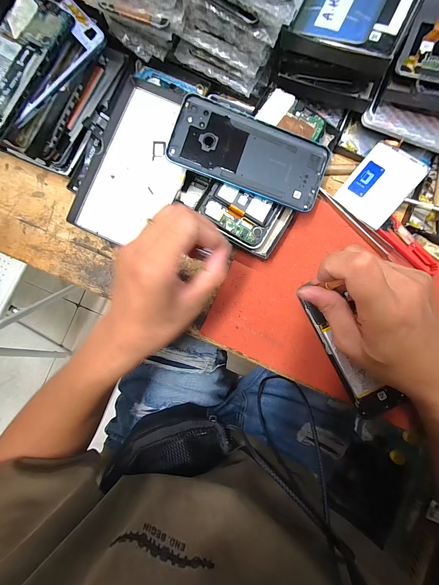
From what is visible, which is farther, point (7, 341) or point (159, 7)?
point (7, 341)

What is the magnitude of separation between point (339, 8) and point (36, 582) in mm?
502

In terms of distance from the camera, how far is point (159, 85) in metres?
0.30

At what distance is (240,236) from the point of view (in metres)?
0.27

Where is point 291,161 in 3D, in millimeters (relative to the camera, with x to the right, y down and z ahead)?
(78, -141, 273)

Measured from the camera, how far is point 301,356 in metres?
0.29

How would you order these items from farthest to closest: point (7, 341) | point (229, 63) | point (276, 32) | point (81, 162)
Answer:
point (7, 341) → point (81, 162) → point (229, 63) → point (276, 32)

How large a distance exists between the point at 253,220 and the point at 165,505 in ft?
0.96

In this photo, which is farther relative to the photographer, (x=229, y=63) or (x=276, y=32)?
(x=229, y=63)

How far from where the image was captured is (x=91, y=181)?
0.958ft

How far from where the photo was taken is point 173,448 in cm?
30.2

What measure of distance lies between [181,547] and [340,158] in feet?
1.40

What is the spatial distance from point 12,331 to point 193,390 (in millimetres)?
882

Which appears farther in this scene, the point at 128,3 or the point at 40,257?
the point at 40,257

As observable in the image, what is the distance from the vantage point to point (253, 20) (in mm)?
222

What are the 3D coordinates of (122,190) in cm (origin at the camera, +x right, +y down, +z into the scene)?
(-11.2, -11.8, 29.2)

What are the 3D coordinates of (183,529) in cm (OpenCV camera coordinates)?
(-3.1, 20.8, 22.2)

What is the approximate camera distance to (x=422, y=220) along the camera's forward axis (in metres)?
0.30

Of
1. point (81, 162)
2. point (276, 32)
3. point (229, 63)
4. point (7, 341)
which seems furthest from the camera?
point (7, 341)

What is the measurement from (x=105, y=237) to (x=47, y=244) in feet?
0.26

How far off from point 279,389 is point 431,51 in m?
0.48

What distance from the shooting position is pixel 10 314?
0.61 metres

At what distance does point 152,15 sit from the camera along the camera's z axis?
240 millimetres
